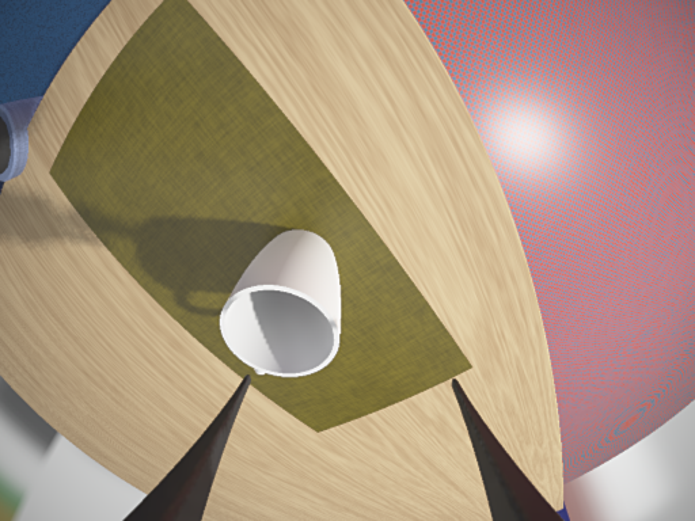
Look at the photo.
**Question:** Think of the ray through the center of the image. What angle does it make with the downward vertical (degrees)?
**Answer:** Approximately 28°.

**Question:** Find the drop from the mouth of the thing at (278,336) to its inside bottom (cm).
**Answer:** Approximately 8.8 cm.

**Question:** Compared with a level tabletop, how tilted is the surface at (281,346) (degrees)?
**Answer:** Approximately 89°.

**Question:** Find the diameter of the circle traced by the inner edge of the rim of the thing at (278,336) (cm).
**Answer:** Approximately 6.7 cm.

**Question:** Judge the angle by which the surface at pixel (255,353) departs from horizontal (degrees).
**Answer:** Approximately 90°.

